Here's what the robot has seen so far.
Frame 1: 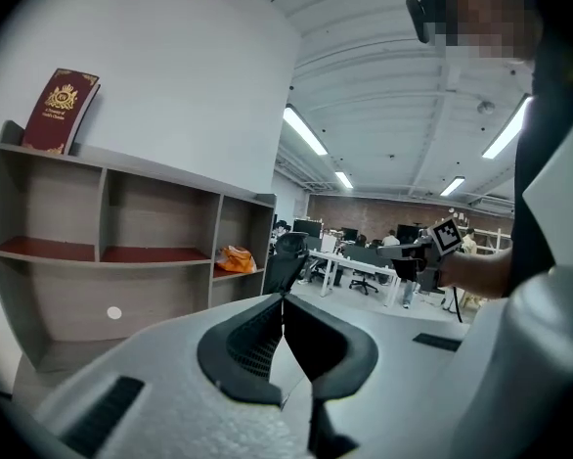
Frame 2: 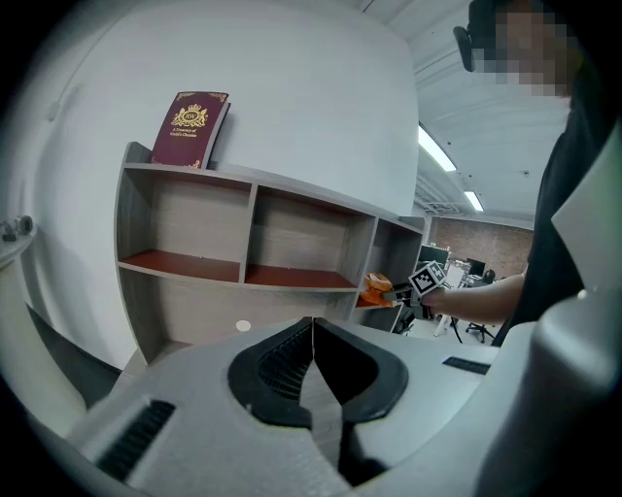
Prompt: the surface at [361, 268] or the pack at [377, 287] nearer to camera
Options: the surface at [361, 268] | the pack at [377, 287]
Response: the surface at [361, 268]

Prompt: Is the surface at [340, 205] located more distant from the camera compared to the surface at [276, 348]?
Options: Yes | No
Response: Yes

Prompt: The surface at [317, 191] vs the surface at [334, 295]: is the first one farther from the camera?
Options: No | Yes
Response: No

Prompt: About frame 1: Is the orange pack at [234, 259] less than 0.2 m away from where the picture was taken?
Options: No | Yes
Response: No

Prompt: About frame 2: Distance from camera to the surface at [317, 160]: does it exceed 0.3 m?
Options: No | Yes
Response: Yes

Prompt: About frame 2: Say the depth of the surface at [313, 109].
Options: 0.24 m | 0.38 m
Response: 0.38 m

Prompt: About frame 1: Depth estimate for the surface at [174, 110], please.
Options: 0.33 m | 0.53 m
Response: 0.33 m

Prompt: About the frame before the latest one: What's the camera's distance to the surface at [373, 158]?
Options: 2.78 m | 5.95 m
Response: 2.78 m

